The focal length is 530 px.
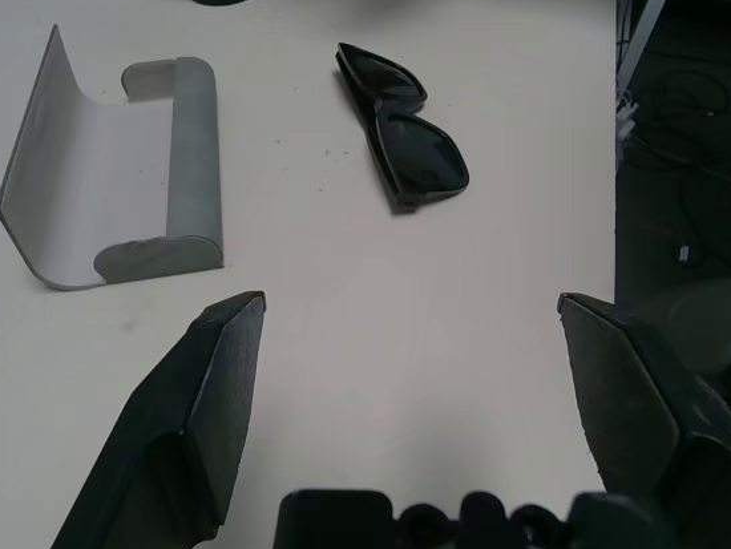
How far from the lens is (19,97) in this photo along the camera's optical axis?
0.340 m

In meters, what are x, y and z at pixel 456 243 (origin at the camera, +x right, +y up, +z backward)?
(0.045, 0.016, -0.260)

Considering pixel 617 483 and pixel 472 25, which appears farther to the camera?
pixel 472 25

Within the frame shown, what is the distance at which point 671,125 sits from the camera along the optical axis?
61.42 inches

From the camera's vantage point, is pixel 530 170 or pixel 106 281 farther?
pixel 530 170

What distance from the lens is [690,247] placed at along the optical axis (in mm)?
1278

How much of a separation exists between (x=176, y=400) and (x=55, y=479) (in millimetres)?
151

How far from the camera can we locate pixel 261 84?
1.141 ft

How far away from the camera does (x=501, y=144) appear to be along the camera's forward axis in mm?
307

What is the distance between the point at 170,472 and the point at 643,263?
4.510 ft

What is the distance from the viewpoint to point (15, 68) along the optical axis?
36.0cm

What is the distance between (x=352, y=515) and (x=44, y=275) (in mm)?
229

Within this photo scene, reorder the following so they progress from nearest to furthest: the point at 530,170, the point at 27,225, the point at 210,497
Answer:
the point at 210,497 < the point at 27,225 < the point at 530,170

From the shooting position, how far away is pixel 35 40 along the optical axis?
382 mm

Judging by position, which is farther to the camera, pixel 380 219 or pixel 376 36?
pixel 376 36

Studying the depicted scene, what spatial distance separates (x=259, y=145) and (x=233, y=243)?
0.252ft

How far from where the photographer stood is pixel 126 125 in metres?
0.319

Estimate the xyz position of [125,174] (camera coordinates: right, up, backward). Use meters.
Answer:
(-0.134, 0.056, -0.292)

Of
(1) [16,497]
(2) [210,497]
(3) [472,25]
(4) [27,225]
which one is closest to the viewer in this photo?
(2) [210,497]

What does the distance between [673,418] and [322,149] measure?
0.844ft

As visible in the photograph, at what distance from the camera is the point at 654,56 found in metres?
1.787

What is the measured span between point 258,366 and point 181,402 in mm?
143

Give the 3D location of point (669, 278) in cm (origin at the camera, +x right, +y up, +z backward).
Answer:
(72.5, -0.9, -122.5)
